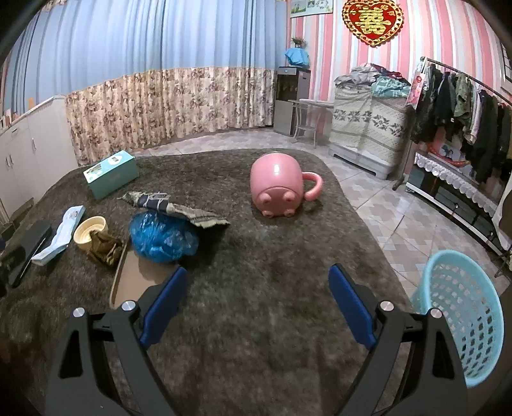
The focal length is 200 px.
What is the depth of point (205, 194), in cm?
31.0
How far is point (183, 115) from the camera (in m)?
2.137
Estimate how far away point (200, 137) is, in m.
2.412
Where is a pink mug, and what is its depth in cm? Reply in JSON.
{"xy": [278, 178], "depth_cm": 24.9}
